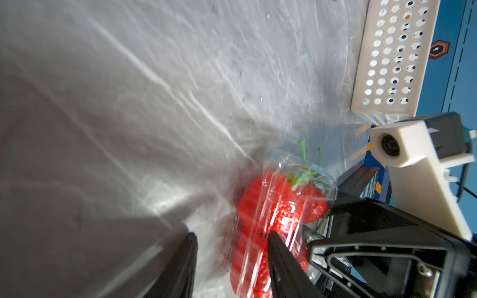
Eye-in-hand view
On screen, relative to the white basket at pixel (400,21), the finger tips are lower.
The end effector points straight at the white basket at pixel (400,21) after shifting 250 mm to the right and 133 mm up.
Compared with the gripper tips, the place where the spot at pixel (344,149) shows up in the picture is higher.
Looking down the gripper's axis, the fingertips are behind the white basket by 241 mm.
